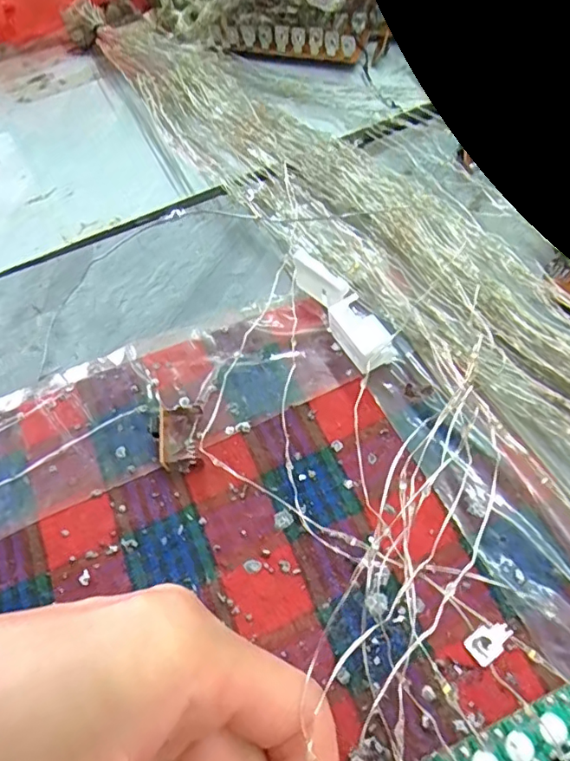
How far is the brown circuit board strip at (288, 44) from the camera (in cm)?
29.5
